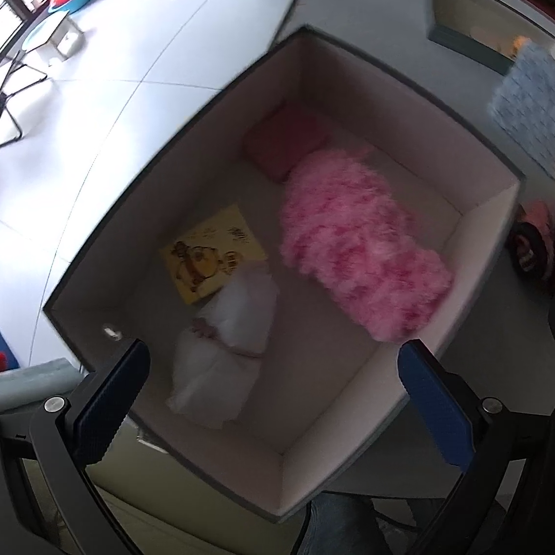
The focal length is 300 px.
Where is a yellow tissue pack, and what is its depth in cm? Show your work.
Position in the image: (211, 257)
Edge pixels: (172, 280), (250, 229)
Apparent span = √((250 − 172)² + (280 − 229)²) = 93 px
Real span ≈ 7.4 cm
Distance = focal length × real span / apparent span = 300 × 7.4 / 93 = 23.9 cm
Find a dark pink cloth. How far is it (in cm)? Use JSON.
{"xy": [285, 140], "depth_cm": 24.7}
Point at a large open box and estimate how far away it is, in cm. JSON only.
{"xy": [484, 198], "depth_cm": 20.5}
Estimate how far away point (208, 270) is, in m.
0.23
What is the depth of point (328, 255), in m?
0.18
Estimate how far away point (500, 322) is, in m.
0.23
